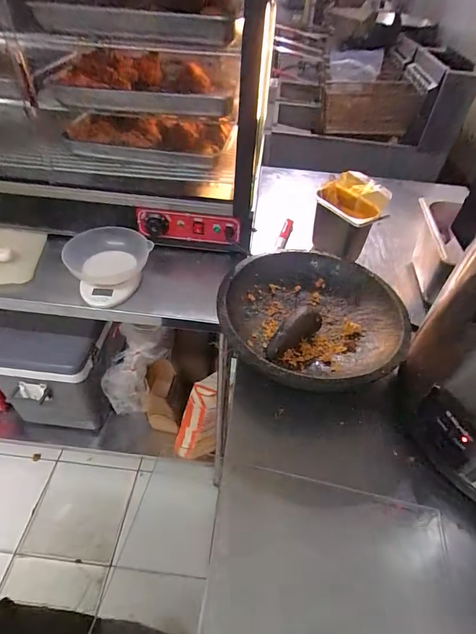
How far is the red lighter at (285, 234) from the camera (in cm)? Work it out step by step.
Edges: (291, 219), (277, 250)
True size ≈ 9.1 cm
Size in the image = sqrt((291 - 277)^2 + (250 - 219)^2) = 34 px
Focal length ≈ 380 px
Depth = focal length * true size / size in the image = 380 * 9.1 / 34 = 101.7 cm
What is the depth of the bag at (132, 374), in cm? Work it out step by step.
Edges: (150, 326), (119, 415)
True size ≈ 28.1 cm
Size in the image = sqrt((150 - 119)^2 + (415 - 326)^2) = 94 px
Depth = focal length * true size / size in the image = 380 * 28.1 / 94 = 113.6 cm
